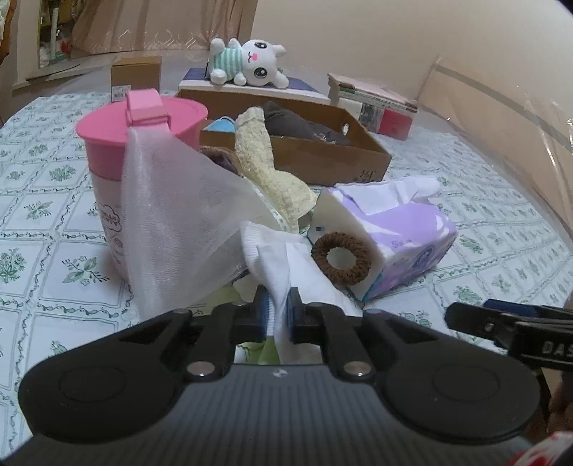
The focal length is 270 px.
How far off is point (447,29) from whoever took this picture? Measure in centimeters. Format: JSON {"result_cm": 119.5}
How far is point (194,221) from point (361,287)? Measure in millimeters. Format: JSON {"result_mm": 149}
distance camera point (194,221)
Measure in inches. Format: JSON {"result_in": 5.6}
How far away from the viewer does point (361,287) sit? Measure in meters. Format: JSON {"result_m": 0.217}
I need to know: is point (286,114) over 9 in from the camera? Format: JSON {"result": true}
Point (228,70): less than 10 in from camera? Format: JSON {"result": false}
